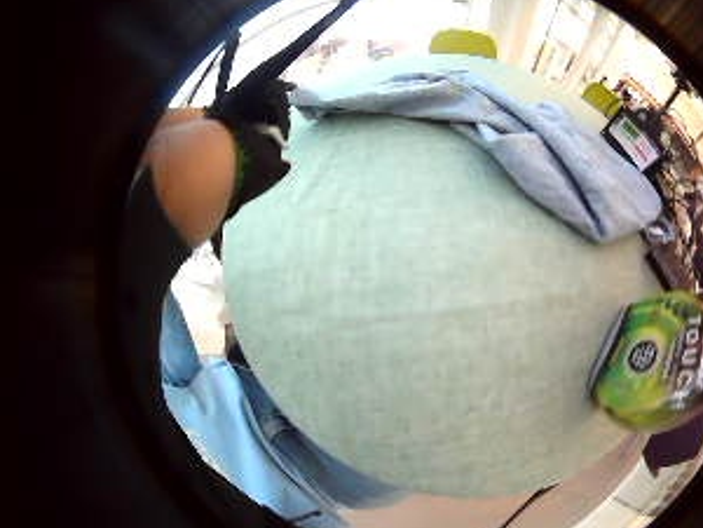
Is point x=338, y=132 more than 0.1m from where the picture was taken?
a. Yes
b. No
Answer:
a
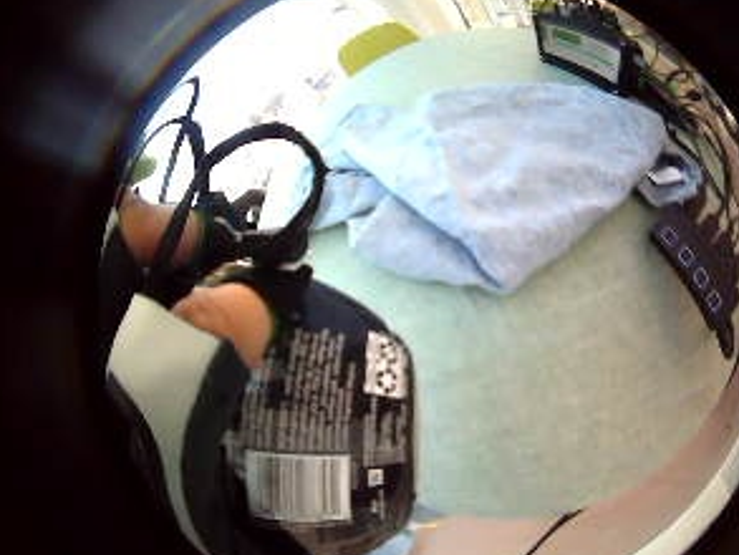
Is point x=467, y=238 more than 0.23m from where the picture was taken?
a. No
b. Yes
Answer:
a
